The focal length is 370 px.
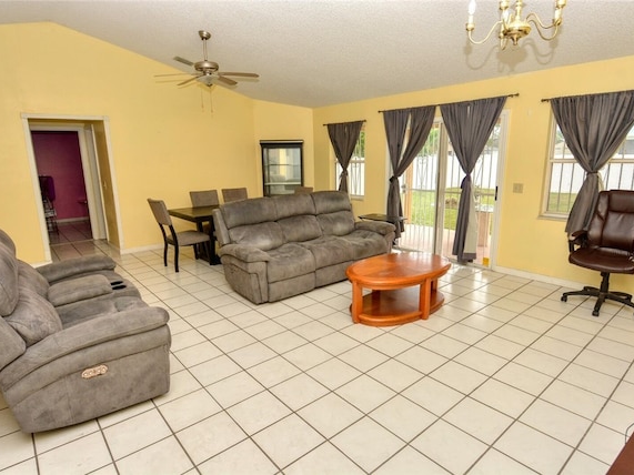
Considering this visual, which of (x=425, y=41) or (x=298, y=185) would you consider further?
(x=298, y=185)

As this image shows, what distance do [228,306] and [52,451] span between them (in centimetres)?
202

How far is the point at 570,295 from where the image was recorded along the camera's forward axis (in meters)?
4.06

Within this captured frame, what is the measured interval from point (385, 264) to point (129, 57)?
16.8 feet

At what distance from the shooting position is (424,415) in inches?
88.5

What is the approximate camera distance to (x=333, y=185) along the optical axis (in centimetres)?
742

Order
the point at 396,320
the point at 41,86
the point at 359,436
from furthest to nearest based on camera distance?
the point at 41,86, the point at 396,320, the point at 359,436

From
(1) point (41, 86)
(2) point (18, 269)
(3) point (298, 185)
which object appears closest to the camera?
(2) point (18, 269)

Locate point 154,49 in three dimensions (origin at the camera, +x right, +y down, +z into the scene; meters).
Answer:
(-2.36, -2.74, 5.42)

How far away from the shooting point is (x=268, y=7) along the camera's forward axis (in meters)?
3.65

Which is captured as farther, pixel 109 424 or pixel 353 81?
pixel 353 81

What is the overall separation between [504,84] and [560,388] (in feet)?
12.0

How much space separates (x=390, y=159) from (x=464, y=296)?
282 cm

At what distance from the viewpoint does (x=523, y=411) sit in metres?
2.27

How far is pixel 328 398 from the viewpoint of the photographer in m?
2.43

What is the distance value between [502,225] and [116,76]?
19.9 feet

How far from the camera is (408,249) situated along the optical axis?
617 centimetres

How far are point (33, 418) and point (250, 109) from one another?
20.3 ft

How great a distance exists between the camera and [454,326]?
11.1ft

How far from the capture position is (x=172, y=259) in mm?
5769

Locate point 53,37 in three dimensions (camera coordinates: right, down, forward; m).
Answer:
(-3.60, -2.74, 5.12)

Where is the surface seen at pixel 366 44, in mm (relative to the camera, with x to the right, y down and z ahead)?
(570, -2189, 4177)
